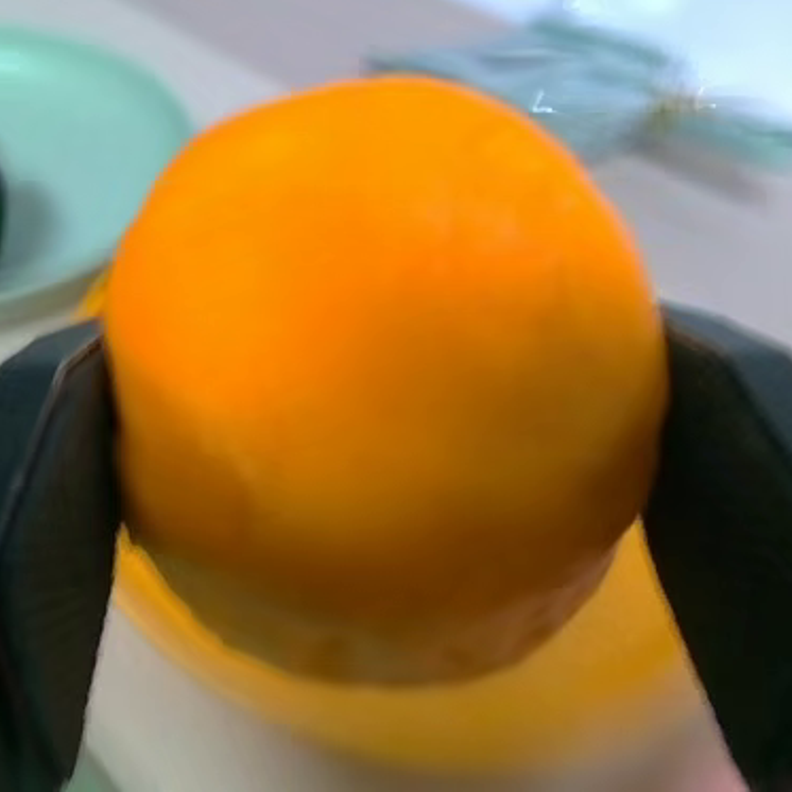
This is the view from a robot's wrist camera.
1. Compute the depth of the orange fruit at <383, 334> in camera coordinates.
About 7.3 centimeters.
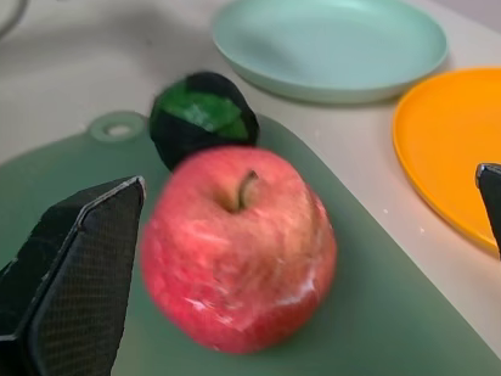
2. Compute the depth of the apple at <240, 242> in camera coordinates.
About 17.0 centimeters.
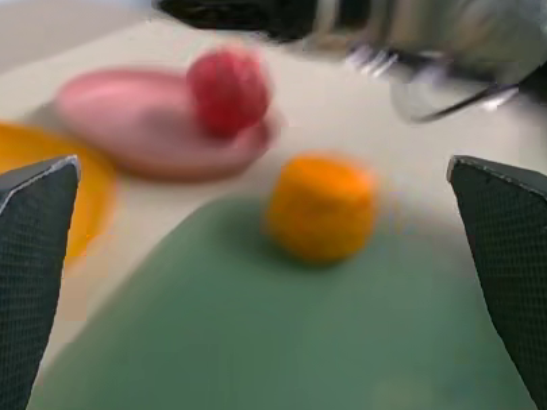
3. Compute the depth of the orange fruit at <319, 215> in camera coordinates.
About 31.3 centimeters.
